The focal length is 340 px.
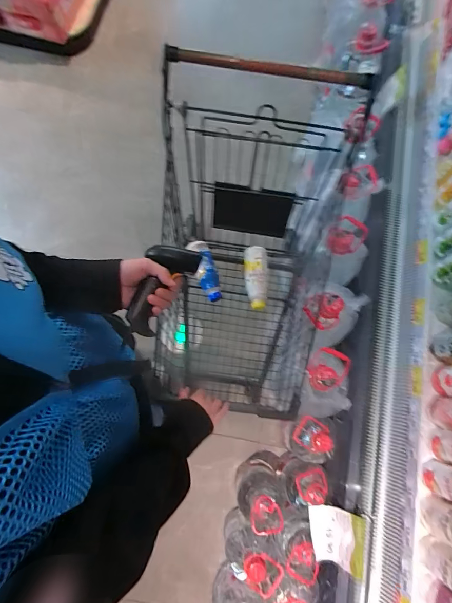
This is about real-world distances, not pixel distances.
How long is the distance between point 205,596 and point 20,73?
267.1 cm

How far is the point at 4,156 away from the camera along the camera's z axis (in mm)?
1922

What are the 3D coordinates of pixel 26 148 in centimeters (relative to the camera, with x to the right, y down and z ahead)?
(-108.8, -83.6, 190.3)

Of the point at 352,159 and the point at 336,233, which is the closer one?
the point at 352,159

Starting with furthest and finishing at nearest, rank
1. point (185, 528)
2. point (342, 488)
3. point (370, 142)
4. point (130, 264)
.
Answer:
1. point (370, 142)
2. point (185, 528)
3. point (342, 488)
4. point (130, 264)

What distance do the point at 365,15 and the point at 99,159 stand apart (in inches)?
58.73

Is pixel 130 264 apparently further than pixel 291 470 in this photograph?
No

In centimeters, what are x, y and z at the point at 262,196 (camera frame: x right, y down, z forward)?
(10.0, -28.5, 93.4)

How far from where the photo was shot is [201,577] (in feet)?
4.176

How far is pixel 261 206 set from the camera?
96.0 centimetres

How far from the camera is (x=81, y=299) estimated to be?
0.531 metres

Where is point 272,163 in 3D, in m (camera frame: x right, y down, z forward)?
(0.113, -0.339, 0.839)

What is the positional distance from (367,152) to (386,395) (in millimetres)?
1040

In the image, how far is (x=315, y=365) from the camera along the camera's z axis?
1.083 m

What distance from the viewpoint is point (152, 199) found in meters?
1.886

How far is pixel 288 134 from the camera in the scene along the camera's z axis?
2.520 ft

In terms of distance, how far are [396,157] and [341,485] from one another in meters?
1.284

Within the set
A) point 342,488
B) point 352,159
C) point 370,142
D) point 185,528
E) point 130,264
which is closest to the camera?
point 130,264

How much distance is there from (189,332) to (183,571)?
3.110 feet

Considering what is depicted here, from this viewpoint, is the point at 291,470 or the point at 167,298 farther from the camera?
the point at 291,470

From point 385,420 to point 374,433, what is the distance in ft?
0.198

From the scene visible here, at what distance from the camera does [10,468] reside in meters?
0.227

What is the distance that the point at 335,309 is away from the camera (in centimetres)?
107.2
